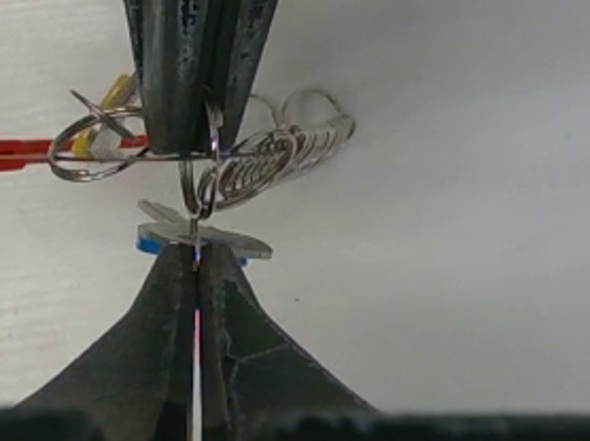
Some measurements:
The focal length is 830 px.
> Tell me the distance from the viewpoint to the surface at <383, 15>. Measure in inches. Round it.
Maybe 11 inches.
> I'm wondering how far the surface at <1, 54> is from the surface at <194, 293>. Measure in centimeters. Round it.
My estimate is 19 centimeters.
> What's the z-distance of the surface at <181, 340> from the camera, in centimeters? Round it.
Roughly 10 centimeters.
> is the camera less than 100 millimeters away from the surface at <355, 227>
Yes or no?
No.
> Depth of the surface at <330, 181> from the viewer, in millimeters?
Its depth is about 295 millimeters.
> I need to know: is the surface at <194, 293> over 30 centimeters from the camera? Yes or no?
No.
